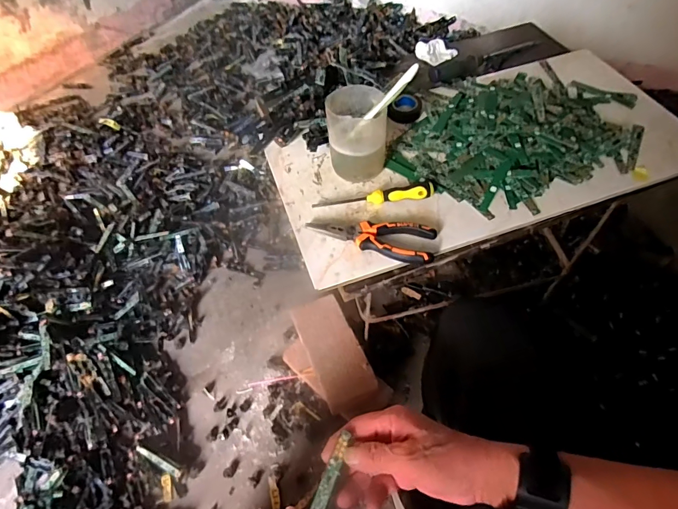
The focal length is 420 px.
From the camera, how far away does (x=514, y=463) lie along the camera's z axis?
0.325m

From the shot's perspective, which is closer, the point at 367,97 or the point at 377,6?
the point at 367,97

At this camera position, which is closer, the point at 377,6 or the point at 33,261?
the point at 33,261

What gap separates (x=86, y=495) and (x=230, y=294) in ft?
1.463

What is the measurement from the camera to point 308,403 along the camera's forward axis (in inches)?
32.05

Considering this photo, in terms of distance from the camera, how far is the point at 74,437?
771mm

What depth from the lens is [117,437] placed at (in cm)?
77.8

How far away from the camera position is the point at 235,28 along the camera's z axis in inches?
57.06

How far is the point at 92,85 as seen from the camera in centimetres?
136.6

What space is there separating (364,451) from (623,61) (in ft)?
4.224

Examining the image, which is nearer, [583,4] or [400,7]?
[583,4]

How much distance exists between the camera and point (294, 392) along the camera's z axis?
2.728 feet

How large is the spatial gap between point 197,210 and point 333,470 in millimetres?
830

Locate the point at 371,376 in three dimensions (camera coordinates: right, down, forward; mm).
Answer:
(59, 224, 760)

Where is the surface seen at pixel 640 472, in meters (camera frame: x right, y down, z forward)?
(0.226, 0.164, 0.312)

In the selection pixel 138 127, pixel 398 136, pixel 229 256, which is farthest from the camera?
pixel 138 127

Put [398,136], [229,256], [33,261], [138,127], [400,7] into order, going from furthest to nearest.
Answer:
[400,7] > [138,127] > [229,256] > [33,261] > [398,136]

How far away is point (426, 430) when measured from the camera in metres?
0.349

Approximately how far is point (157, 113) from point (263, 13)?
1.825 feet

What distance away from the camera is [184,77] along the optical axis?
1.364m

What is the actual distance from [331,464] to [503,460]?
143 millimetres

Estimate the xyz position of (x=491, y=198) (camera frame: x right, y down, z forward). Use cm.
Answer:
(19.6, -7.2, 53.4)

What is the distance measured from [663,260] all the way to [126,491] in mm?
1156
